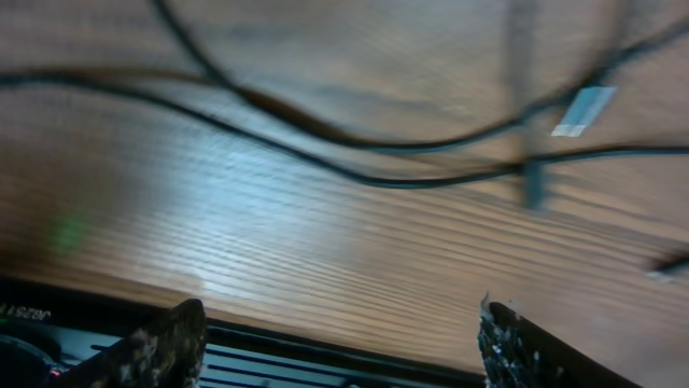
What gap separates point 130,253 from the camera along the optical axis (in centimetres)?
20.8

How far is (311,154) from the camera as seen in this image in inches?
6.81

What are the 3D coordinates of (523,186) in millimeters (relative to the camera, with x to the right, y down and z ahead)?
(98, -4, 192)

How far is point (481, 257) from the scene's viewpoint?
0.225 meters

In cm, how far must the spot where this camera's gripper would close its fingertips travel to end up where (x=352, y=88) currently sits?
10.0

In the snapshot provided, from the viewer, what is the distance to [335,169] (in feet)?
0.588

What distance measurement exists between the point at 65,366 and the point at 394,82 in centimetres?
27.7

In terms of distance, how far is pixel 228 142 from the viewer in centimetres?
16.7

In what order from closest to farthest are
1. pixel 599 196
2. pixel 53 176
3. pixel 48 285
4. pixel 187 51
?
pixel 187 51, pixel 53 176, pixel 599 196, pixel 48 285

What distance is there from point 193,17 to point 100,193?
10.7 centimetres

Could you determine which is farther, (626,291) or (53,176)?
(626,291)

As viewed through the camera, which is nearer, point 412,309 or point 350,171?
point 350,171

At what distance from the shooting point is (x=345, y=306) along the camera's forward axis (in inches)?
9.82

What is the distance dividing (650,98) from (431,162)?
10.5 cm

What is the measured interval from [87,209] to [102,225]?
0.012 metres

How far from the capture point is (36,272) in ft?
0.702

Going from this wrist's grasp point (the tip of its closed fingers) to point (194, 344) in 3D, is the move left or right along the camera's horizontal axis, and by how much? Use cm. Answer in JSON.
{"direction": "left", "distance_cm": 3.9}

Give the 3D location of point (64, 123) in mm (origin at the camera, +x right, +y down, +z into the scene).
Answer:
(-128, -32, 157)

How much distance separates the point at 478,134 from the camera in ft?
0.560

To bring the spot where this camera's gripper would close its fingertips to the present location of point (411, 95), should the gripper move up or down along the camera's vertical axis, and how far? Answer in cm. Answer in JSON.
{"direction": "up", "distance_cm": 7.8}

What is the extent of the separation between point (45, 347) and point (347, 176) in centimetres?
21.6

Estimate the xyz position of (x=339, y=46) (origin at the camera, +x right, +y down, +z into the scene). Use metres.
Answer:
(-0.002, -0.060, 0.143)

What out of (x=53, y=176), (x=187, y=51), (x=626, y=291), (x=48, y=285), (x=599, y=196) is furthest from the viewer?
(x=626, y=291)

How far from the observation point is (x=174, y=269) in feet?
0.717

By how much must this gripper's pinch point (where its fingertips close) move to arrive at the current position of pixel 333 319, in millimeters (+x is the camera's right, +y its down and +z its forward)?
(-8, 58, 163)

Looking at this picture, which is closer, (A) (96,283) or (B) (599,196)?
(B) (599,196)
